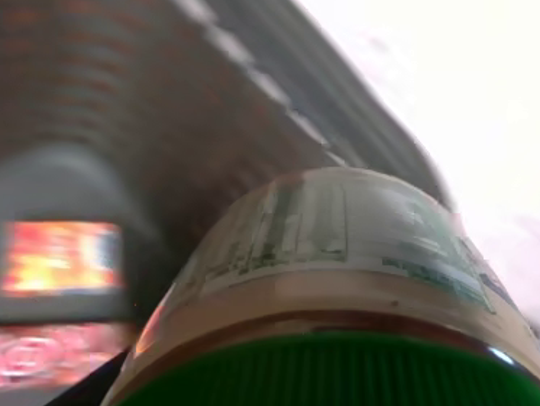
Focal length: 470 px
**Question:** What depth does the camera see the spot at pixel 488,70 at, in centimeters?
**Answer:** The spot at pixel 488,70 sits about 45.6 centimeters away.

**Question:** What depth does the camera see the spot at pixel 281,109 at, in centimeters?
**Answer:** The spot at pixel 281,109 sits about 30.3 centimeters away.

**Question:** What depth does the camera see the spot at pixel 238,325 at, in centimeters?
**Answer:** The spot at pixel 238,325 sits about 6.3 centimeters away.

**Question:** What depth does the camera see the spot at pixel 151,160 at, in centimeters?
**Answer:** The spot at pixel 151,160 sits about 40.8 centimeters away.

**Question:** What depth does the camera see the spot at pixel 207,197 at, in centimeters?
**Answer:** The spot at pixel 207,197 sits about 39.2 centimeters away.

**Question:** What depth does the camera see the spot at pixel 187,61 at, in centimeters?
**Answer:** The spot at pixel 187,61 sits about 32.7 centimeters away.

